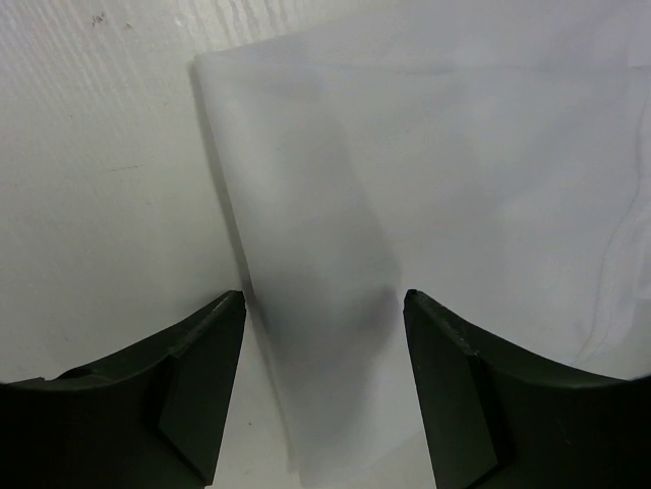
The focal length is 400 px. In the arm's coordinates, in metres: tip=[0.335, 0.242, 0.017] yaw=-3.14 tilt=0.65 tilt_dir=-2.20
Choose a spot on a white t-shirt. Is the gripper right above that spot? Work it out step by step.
White t-shirt: pixel (427, 173)
Going straight down, the gripper lands at: (309, 285)
Error right in the image ≈ 0.053 m
Error up in the image ≈ 0.041 m
Image right, in the arm's axes = (cos(yaw), sin(yaw)) = (cos(-3.14), sin(-3.14)) = (-1.000, -0.002)
Image up, in the arm's axes = (-sin(yaw), cos(yaw)) = (0.002, -1.000)
Move = error right × image right + error up × image up = 0.053 × (-1.000, -0.002) + 0.041 × (0.002, -1.000) = (-0.053, -0.041) m
New position = tip + move = (0.335, 0.242) + (-0.053, -0.041) = (0.282, 0.201) m
Length of the move = √((-0.053)² + (-0.041)²) = 0.067 m
Lined up (within 0.02 m)? 0.067 ≥ 0.02, so no
